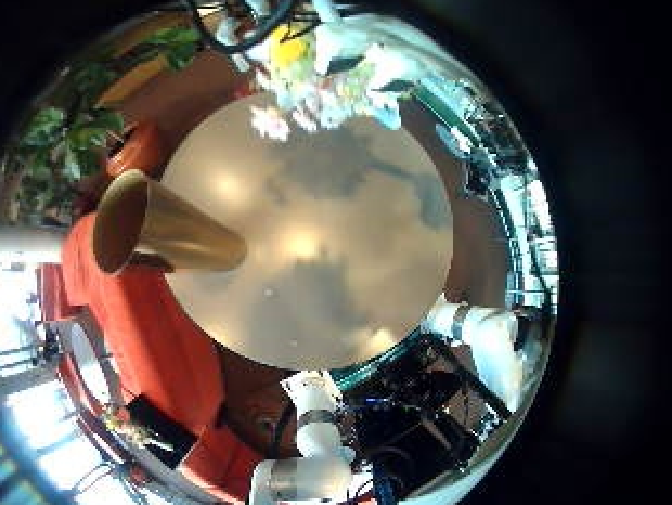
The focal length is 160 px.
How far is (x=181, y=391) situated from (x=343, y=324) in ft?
2.829

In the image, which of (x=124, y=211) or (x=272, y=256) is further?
(x=272, y=256)

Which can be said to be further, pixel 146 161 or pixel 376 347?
pixel 146 161

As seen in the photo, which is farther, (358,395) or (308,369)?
(358,395)

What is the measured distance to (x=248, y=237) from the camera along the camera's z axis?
332 mm

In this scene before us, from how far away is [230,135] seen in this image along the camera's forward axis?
36.1 centimetres

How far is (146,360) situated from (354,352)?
841 mm

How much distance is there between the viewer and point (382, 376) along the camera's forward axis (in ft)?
1.414

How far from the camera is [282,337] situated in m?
0.319

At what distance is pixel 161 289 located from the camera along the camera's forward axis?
1.655 feet

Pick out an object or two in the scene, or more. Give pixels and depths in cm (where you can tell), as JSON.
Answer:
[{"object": "curved sofa", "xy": [137, 339], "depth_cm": 25.3}, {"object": "bouquet", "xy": [311, 79]}, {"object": "round table", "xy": [354, 252], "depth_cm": 39.0}, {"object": "cone-shaped vase", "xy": [148, 226], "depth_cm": 6.1}]

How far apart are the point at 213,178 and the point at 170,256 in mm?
344

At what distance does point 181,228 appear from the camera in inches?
4.35

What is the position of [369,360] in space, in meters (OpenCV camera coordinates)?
(0.125, 0.311, 0.441)

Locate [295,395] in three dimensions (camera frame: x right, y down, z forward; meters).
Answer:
(-0.076, 0.403, 0.347)

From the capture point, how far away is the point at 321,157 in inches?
16.17

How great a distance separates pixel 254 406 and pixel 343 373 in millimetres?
1170

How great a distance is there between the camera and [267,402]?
0.885 m
